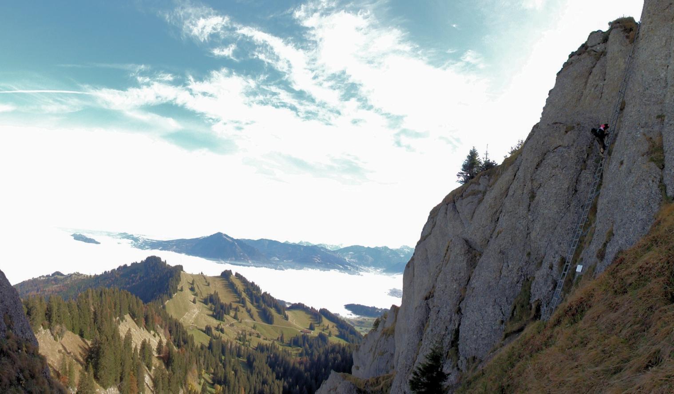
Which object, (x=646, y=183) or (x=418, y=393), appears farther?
(x=418, y=393)

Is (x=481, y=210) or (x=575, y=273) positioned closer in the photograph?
(x=575, y=273)

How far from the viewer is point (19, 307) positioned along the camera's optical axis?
5634 cm

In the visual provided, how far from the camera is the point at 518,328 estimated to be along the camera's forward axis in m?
30.4

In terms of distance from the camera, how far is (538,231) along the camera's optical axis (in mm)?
34188

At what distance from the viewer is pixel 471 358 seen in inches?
1372

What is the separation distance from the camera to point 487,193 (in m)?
46.6

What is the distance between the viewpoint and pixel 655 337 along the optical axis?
1219 centimetres

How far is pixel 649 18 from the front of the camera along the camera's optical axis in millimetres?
28391

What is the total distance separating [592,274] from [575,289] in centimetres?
171

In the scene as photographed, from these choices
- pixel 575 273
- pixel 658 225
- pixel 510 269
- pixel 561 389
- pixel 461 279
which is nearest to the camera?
pixel 561 389

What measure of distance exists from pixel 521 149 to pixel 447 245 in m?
17.8

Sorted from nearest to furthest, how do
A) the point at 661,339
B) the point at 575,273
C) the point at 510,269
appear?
the point at 661,339 < the point at 575,273 < the point at 510,269

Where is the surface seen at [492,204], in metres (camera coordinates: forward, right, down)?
(43.44, 21.65, 1.08)

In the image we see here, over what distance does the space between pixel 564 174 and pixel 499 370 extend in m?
22.5

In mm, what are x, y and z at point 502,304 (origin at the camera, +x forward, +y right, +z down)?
(34562, 18355, 11868)

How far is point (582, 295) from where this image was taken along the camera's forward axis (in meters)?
20.2

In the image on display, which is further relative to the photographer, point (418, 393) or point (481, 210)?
point (481, 210)

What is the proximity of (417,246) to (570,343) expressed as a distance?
4711 centimetres

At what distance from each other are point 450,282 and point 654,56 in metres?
31.7

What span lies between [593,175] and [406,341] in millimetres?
35111

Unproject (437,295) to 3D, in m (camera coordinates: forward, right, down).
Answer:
(45.56, 14.67, 14.41)

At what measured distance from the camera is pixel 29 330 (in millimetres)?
58344
